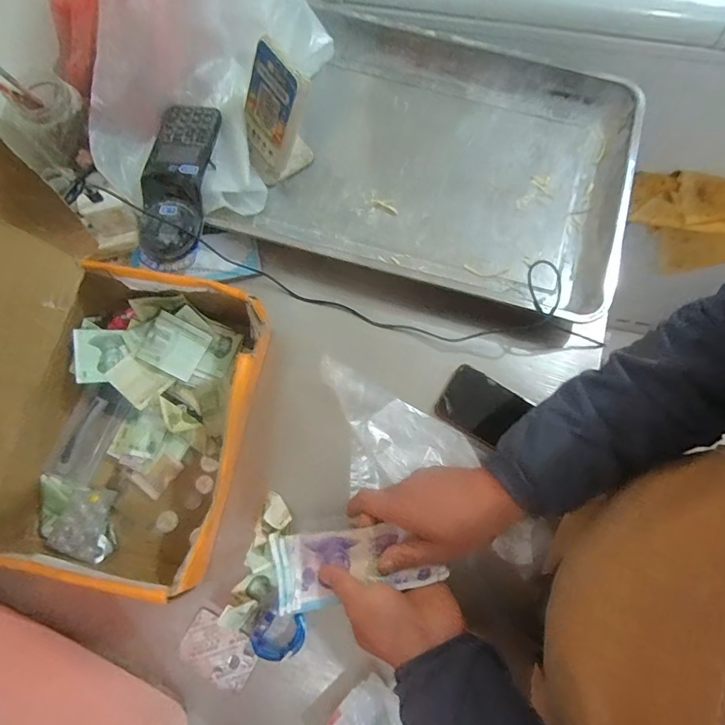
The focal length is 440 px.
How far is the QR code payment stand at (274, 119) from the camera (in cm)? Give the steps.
Edge pixels: (265, 37), (274, 184)
True size ≈ 19.8 cm
Apparent size = sqrt((274 - 265)^2 + (184 - 37)^2) = 147 px
Distance = focal length * true size / apparent size = 440 * 19.8 / 147 = 59.3 cm
